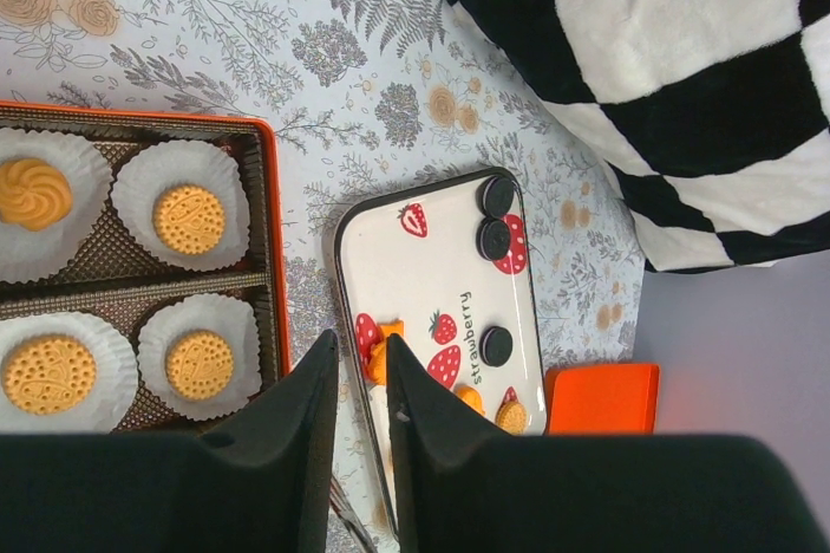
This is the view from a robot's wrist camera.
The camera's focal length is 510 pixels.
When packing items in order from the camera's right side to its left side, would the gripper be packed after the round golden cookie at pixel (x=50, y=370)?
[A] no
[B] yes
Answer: A
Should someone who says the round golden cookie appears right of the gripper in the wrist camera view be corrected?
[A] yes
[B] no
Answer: A
